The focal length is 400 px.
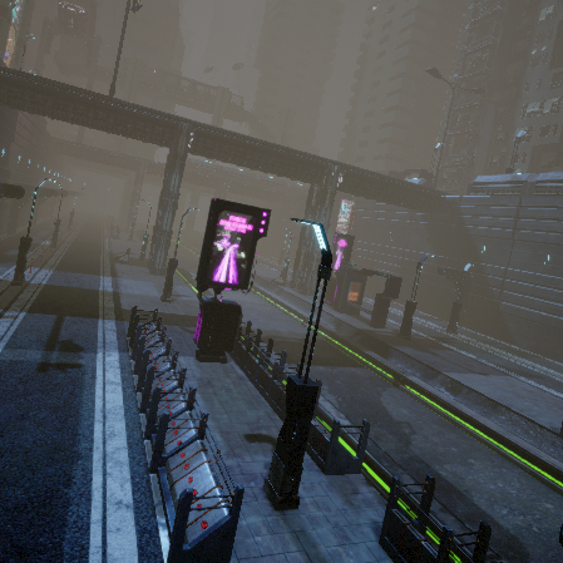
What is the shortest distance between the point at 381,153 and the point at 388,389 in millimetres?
61601

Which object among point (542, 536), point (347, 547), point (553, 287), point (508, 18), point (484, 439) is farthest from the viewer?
point (508, 18)

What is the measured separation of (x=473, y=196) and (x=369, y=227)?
49.8 feet

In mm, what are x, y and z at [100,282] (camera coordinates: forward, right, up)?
(24454, -11277, 40)

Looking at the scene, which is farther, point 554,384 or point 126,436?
point 554,384

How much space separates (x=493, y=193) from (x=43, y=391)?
38.3 meters

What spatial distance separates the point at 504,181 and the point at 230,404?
3377cm

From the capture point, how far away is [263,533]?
7757 mm

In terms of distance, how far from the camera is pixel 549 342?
31.3m

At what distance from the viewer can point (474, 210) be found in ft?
123

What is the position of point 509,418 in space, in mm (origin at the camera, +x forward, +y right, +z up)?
(17704, 9204, -5390)

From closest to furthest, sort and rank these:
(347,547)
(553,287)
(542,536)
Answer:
(347,547) → (542,536) → (553,287)

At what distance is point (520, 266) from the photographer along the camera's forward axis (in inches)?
1320

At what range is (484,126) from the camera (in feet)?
172

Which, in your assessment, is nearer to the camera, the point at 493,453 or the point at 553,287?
the point at 493,453

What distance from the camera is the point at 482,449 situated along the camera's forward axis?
16045 millimetres

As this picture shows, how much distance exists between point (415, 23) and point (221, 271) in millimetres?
75873

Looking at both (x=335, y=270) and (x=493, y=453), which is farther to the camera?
(x=335, y=270)

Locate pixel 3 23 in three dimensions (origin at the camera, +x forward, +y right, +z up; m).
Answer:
(36.29, -28.30, 26.24)

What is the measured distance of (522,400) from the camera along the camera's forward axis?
19.4 metres

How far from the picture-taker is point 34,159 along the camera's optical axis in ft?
143

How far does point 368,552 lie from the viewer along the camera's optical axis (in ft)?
26.1

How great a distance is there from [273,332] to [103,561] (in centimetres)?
1969
